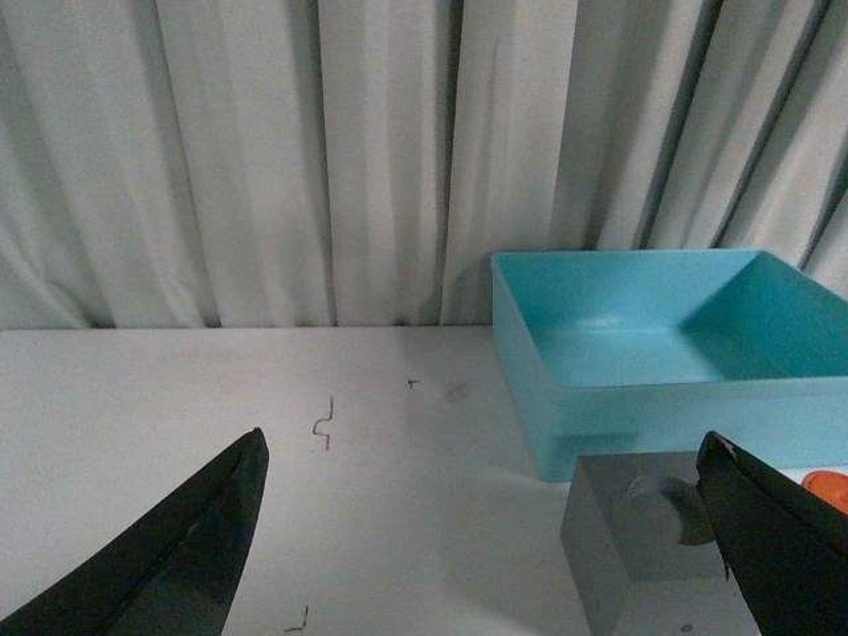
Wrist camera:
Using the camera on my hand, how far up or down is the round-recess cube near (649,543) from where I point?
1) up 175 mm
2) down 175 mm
2
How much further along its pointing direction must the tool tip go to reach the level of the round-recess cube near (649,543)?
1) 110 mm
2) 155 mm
1
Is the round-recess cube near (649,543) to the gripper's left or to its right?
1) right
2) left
1
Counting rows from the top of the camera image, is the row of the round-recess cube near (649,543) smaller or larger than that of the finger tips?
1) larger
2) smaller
1
